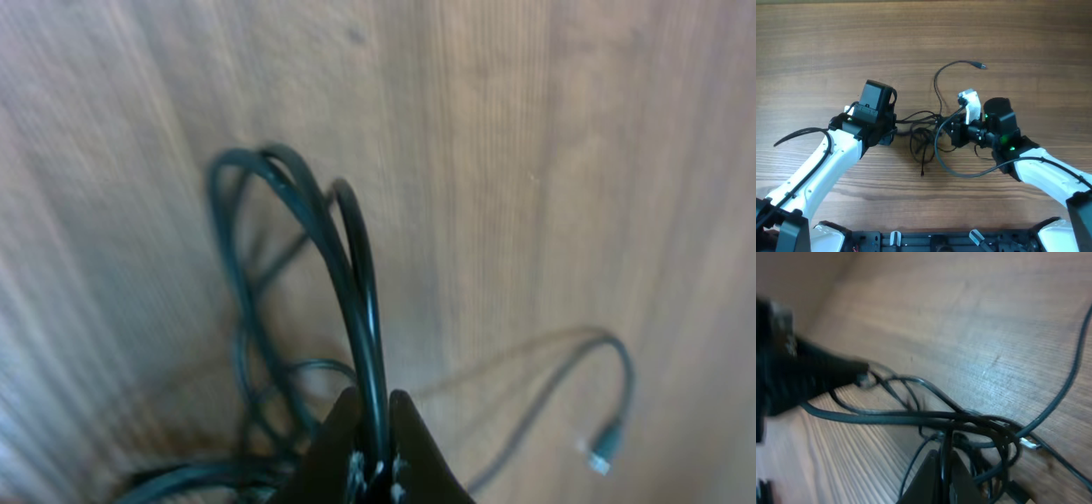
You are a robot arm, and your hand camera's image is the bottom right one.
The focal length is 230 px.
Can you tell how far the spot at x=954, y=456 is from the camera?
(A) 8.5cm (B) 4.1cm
(A) 8.5cm
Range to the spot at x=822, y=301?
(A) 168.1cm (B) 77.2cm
(B) 77.2cm
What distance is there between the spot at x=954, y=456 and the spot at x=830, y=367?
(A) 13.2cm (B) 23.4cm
(A) 13.2cm
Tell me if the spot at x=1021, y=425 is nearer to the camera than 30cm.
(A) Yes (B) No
(A) Yes
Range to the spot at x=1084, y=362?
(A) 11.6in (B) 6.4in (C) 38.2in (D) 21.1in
(B) 6.4in
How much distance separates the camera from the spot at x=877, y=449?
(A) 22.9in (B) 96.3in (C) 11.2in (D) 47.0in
(C) 11.2in
